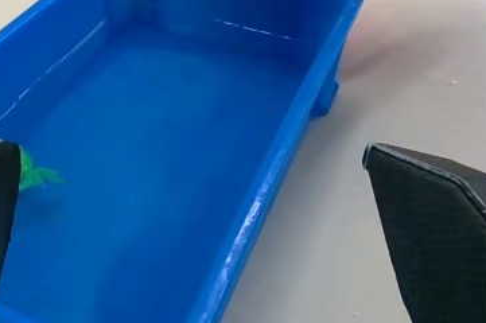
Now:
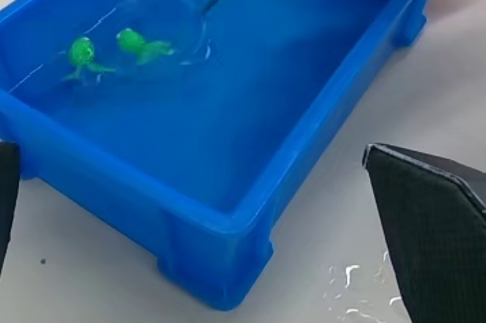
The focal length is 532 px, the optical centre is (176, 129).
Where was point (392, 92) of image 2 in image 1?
[315, 166]
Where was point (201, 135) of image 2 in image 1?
[120, 241]
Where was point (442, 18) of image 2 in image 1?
[348, 81]
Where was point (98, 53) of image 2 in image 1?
out of view
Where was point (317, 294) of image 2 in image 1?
out of view
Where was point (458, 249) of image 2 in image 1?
on the gripper
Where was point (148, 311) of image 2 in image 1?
out of view
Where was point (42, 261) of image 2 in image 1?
out of view
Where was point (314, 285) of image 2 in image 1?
out of view
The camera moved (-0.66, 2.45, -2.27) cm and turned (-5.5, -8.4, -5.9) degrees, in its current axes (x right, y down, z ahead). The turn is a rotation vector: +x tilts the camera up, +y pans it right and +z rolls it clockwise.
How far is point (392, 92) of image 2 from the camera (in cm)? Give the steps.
Same point in image 1: (315, 166)
Lens distortion: small
Without the rotation = (315, 166) rotated by (5.5, 8.4, 5.9) degrees = (399, 134)
Disparity in y = 134 - 92 = 42 px
Pixels from centre = 134 - 129 = 5 px
Depth = (focal length * move down - pixels from centre * move ahead) / disparity = (532 * 2.45 - 5 * (-2.27)) / 42 = (1303.4 - (-11.35)) / 42 = 1314.75 / 42 = 31.3 cm
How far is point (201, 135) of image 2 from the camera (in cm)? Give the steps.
Same point in image 1: (120, 241)
Lens distortion: small
Without the rotation = (120, 241) rotated by (5.5, 8.4, 5.9) degrees = (190, 186)
Disparity in y = 186 - 135 = 51 px
Pixels from centre = 186 - 129 = 57 px
Depth = (focal length * move down - pixels from centre * move ahead) / disparity = (532 * 2.45 - 57 * (-2.27)) / 51 = (1303.4 - (-129.39)) / 51 = 1432.79 / 51 = 28.1 cm
